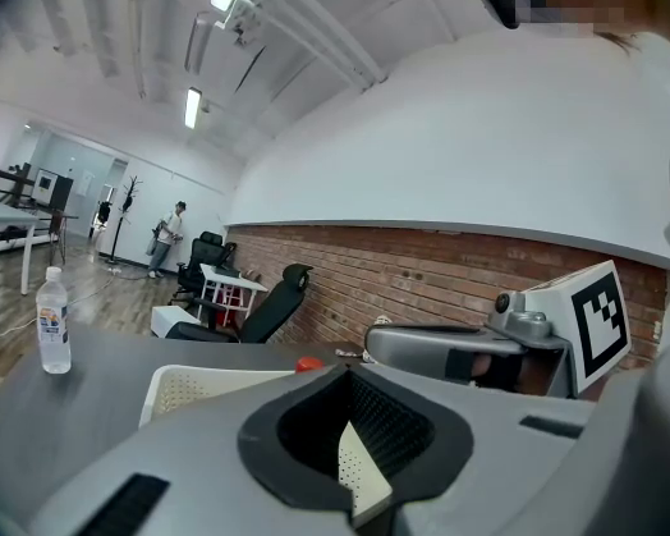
Depth to pixel (324, 161), please. Answer in centimetres.

Roughly 151.4 cm

What is the distance between pixel (324, 161) and pixel (210, 223), measured point to point? Answer in centimetres.

Roughly 371.1 cm

Looking at this photo, what's the depth of pixel (210, 223)? Answer in centimetres.

Roughly 399.0 cm

Estimate depth: pixel (437, 147). Answer in centimetres.

Roughly 79.8 cm

